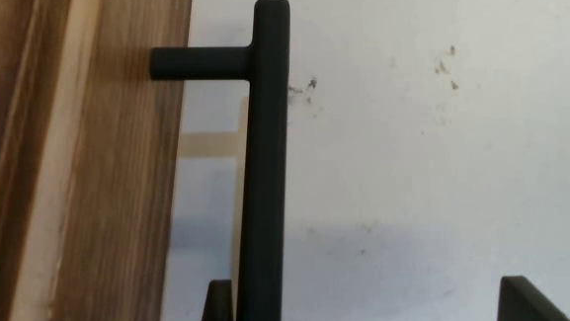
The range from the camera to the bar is 21 centimeters.
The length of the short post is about 4 centimeters.
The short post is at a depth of 24 centimeters.
